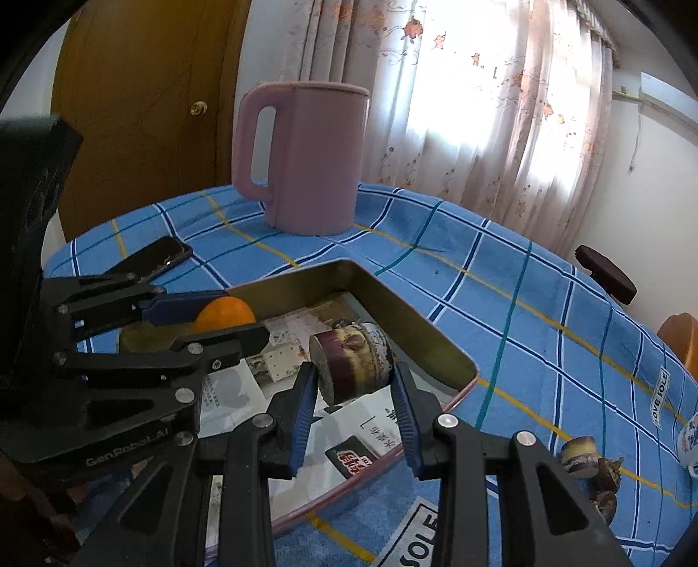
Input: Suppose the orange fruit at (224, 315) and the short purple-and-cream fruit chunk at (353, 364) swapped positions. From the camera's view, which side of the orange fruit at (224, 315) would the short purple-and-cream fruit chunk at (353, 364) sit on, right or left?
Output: left
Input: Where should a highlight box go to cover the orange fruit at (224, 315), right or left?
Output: left
